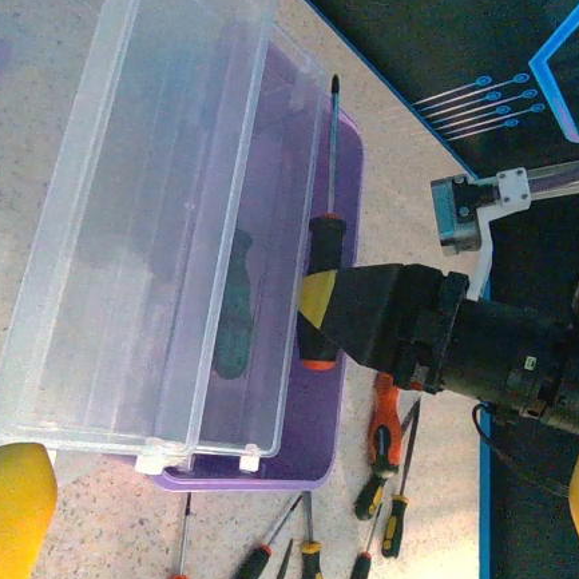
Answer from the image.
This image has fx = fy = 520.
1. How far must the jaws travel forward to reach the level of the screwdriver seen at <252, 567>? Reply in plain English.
16.5 cm forward.
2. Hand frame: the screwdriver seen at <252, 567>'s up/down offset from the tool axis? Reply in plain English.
Jog 27.1 cm down.
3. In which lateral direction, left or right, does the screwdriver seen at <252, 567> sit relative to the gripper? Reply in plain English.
For the screwdriver seen at <252, 567>, it's left.
